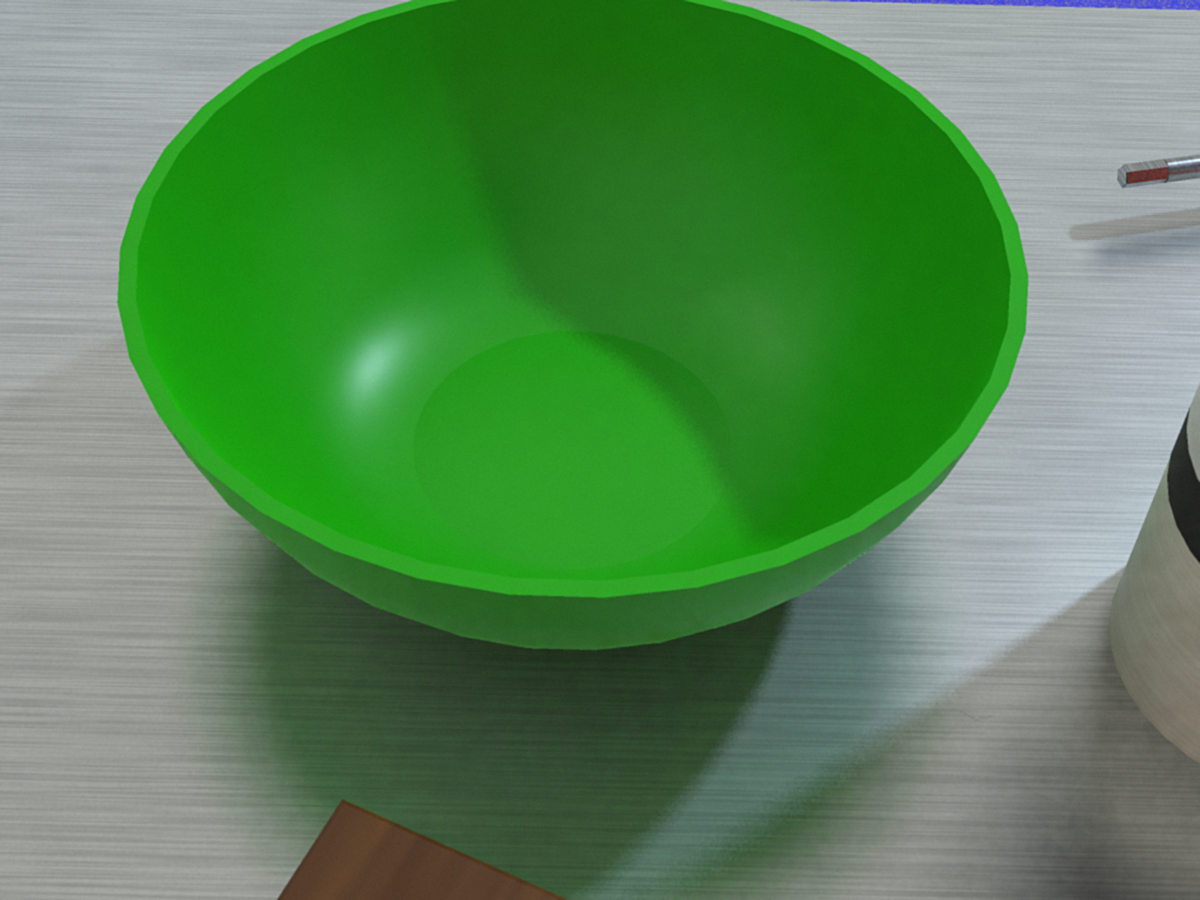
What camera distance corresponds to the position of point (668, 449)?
0.33 m

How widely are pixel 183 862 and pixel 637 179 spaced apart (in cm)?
16.5

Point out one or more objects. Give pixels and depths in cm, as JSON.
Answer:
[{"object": "bowl", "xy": [572, 310], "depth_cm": 35.7}]

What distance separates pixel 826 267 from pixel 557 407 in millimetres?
60

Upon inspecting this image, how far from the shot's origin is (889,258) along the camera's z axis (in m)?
0.33

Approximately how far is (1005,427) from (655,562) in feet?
0.27

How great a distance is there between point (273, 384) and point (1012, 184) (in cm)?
18.0

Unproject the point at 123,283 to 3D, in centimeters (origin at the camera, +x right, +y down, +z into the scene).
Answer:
(-7.9, -2.8, 28.4)

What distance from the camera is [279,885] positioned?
275 mm

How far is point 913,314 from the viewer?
321 millimetres

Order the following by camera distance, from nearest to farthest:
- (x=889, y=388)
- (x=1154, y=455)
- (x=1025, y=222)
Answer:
(x=889, y=388) → (x=1154, y=455) → (x=1025, y=222)

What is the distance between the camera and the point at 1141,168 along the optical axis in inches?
14.89

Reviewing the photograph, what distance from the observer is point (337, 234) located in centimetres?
34.3

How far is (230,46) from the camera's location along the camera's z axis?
425 millimetres

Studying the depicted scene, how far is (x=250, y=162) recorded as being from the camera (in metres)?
0.33

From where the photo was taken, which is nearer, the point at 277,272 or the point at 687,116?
the point at 277,272

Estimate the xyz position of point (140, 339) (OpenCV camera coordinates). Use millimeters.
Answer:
(-74, -18, 276)

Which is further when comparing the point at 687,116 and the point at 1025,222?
the point at 1025,222
